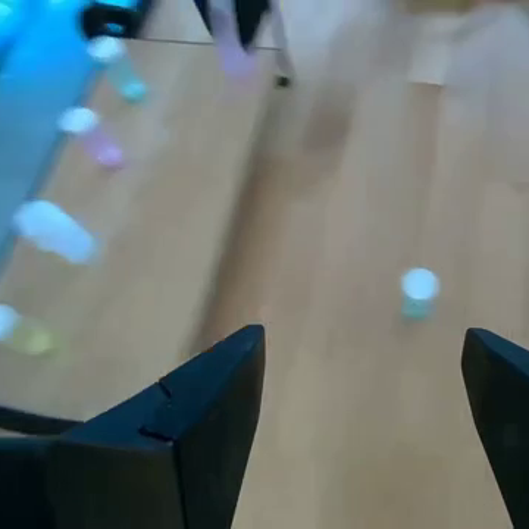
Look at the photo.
Which side of the image centre is crowded by the yellowish bottle at <0, 325>, right or left? Format: JSON
Answer:
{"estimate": "left"}
Using top-left origin pixel coordinates, which of the yellowish bottle at <0, 325> or the white bottle at <46, 225> has the maximum vertical coordinate? Format: JSON
Answer:
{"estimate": "the yellowish bottle"}
